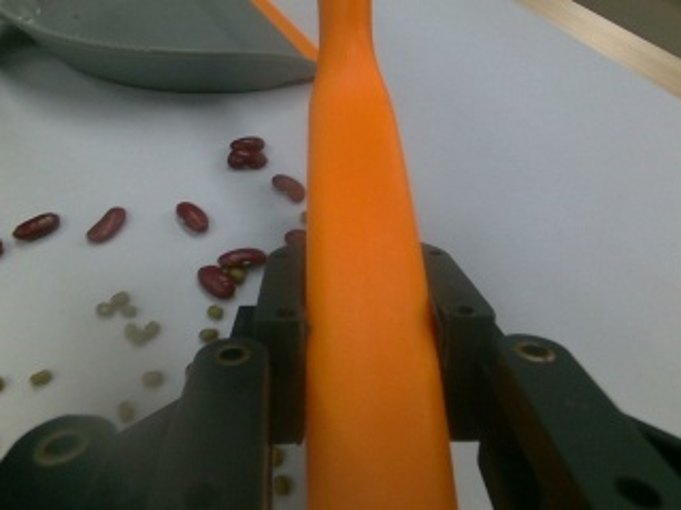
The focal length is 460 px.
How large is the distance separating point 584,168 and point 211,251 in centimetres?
17.6

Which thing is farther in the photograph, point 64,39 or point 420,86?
point 420,86

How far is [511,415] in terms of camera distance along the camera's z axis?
0.063 metres

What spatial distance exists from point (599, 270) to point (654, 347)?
1.31 inches

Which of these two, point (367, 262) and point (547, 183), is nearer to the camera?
point (367, 262)

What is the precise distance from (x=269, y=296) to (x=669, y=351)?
0.154m

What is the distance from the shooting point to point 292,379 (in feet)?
0.249

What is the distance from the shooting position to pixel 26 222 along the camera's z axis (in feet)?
0.516

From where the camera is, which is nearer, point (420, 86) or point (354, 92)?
point (354, 92)

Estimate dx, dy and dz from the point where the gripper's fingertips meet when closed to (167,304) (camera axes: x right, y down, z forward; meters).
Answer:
(-0.059, 0.010, 0.038)

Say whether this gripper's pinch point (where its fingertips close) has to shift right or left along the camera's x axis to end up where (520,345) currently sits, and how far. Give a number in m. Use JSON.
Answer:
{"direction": "right", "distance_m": 0.026}

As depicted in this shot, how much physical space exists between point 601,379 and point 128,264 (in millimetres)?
164

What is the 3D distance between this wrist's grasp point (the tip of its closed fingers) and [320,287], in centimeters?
2.9

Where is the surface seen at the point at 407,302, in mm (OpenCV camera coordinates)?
(12, 8, 82)

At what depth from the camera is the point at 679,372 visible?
16.2cm

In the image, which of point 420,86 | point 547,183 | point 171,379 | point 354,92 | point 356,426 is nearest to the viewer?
point 356,426

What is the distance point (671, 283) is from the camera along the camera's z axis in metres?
0.187

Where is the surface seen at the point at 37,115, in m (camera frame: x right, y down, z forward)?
(-0.137, -0.063, 0.199)

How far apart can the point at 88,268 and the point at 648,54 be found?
0.397 m

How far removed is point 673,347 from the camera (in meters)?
0.168

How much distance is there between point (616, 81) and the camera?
0.278 m

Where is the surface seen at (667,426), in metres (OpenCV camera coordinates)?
(0.101, 0.053, 0.149)

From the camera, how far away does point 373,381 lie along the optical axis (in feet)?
0.243

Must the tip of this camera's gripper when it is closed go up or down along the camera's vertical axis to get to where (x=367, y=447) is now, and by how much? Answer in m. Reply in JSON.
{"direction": "down", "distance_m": 0.022}

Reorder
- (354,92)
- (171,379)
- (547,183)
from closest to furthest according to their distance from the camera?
(354,92), (171,379), (547,183)

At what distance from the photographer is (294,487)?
4.50 inches

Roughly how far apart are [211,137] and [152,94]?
0.043 m
